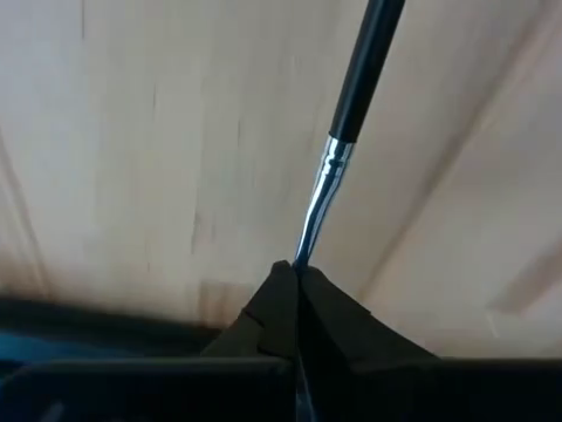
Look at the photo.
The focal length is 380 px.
Input: Of the point at column 535, row 225 and the brush located at column 348, row 106, which is a longer way from the camera?
Options: the point at column 535, row 225 | the brush located at column 348, row 106
Output: the point at column 535, row 225
Input: Of the point at column 285, row 227 and the point at column 436, row 43, which is a longer way from the camera?
Options: the point at column 436, row 43 | the point at column 285, row 227
Output: the point at column 285, row 227
Input: Of the point at column 158, row 346 and the point at column 143, row 95, which is a longer way from the camera?
Options: the point at column 143, row 95 | the point at column 158, row 346
Output: the point at column 158, row 346
Input: Of the point at column 87, row 28 and the point at column 529, row 341, which is a longer way from the camera?
Options: the point at column 87, row 28 | the point at column 529, row 341
Output: the point at column 529, row 341
Input: Find the real distance, not the image one, between the point at column 535, row 225 and the brush located at column 348, row 106.
Options: 9.6 cm | 29.4 cm | 16.8 cm | 51.6 cm
Output: 9.6 cm
